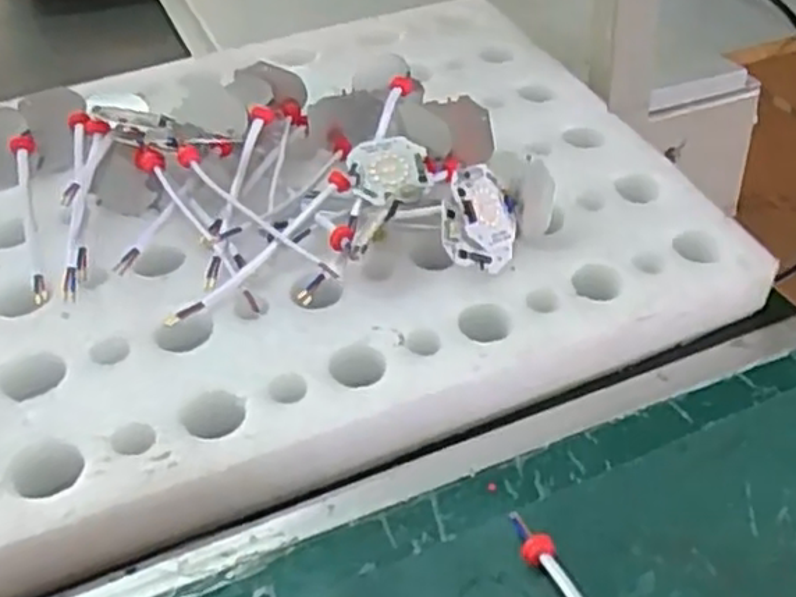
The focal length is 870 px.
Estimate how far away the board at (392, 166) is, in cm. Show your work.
Edges: (347, 169), (426, 169)
Real size ≈ 4.6 cm
Apparent size = 426 - 347 = 79 px
Depth = focal length · real size / apparent size = 870 · 4.6 / 79 = 50.7 cm
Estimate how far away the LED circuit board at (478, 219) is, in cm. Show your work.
Edges: (481, 164), (482, 270)
Real size ≈ 5.8 cm
Apparent size = √((482 - 481)² + (270 - 164)²) = 106 px
Depth = focal length · real size / apparent size = 870 · 5.8 / 106 = 47.6 cm
